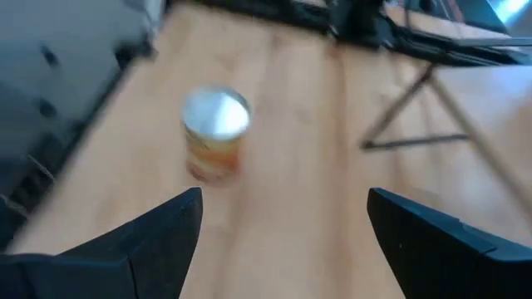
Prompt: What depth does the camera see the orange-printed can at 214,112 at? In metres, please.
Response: 0.259 metres, roughly.

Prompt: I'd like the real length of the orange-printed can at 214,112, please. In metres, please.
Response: Best guess, 0.108 metres.

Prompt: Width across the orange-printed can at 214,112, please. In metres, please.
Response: 0.053 metres wide.

